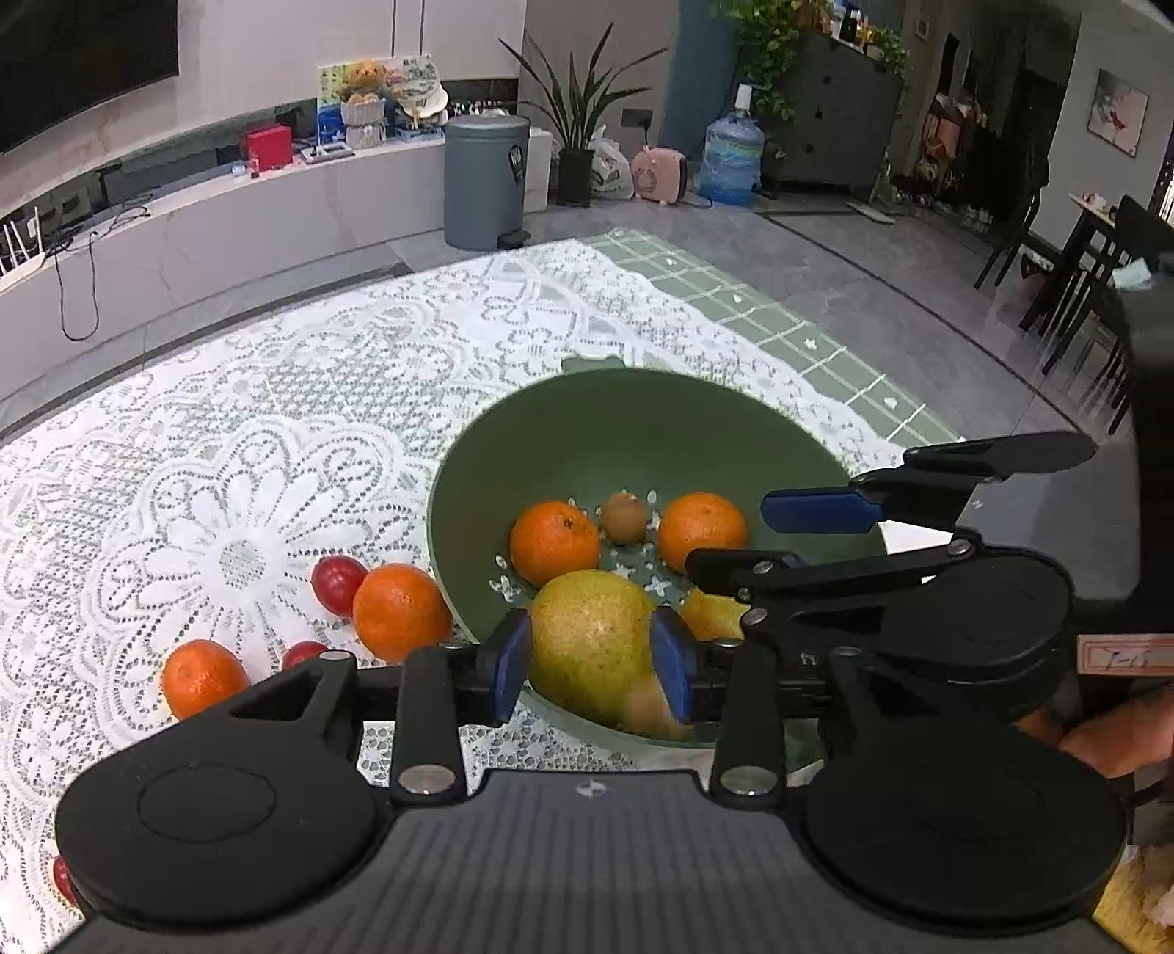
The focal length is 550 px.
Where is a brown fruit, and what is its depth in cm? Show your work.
Location: (621, 518)
Edge pixels: (623, 492), (623, 545)
Size in pixels = 545 - 492 = 53 px
Actual size: about 2.9 cm
Depth = focal length * actual size / size in pixels = 550 * 2.9 / 53 = 30.1 cm
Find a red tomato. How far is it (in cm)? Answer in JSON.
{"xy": [336, 577], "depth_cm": 24.6}
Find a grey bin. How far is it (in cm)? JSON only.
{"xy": [483, 147], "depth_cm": 130.3}
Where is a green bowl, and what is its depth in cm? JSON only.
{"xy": [585, 435], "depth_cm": 29.5}
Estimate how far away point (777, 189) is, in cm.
235.8
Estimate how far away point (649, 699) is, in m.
0.191
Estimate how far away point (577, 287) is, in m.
0.523
